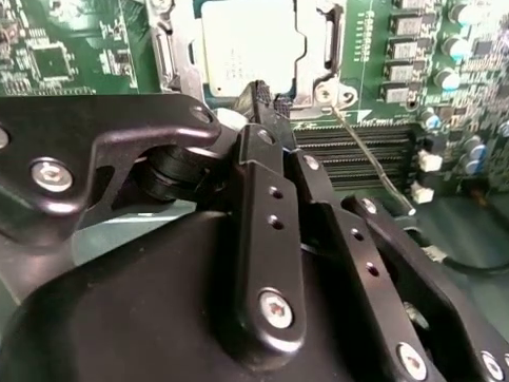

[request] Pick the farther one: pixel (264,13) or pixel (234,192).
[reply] Pixel (264,13)
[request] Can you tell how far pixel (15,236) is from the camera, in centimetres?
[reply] Approx. 7.0 centimetres
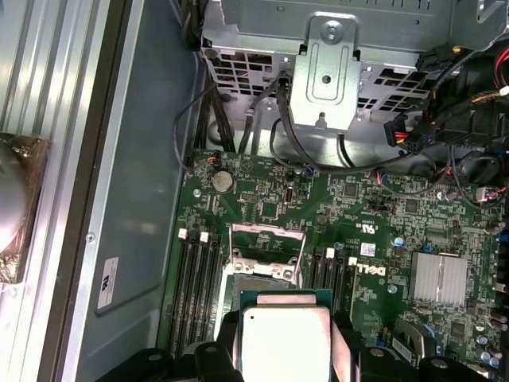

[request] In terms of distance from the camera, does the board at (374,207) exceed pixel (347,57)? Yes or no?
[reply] Yes
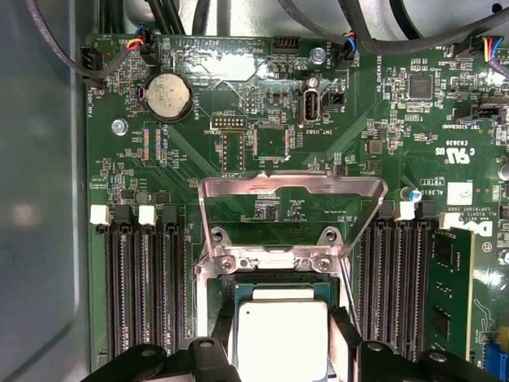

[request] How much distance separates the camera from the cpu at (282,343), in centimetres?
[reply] Approx. 14.2 centimetres
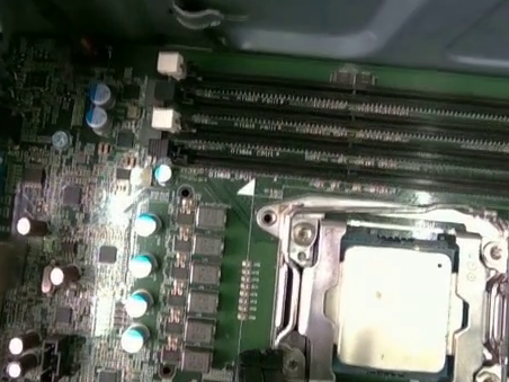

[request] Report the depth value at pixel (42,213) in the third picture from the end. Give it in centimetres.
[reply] Approx. 34.3 centimetres
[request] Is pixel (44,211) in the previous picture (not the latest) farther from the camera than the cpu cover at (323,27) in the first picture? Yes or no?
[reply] No
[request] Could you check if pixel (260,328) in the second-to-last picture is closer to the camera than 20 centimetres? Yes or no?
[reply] Yes
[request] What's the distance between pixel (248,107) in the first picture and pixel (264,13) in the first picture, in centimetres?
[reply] Approx. 4.8 centimetres
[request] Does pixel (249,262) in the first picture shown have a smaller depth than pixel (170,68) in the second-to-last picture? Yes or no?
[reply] Yes
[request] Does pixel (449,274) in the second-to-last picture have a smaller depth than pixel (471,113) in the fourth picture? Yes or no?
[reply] Yes
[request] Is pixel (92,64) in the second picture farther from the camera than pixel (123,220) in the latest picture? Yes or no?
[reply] Yes
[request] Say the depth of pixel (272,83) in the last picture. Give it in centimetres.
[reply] Approx. 17.2 centimetres
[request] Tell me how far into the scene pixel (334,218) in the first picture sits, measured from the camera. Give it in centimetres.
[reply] Approx. 10.7 centimetres
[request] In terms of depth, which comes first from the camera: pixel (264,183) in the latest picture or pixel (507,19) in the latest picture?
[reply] Pixel (507,19) in the latest picture
